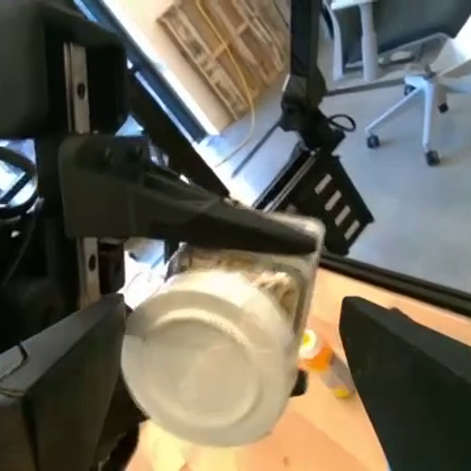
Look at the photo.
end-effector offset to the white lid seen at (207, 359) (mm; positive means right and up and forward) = -6, -10, -6
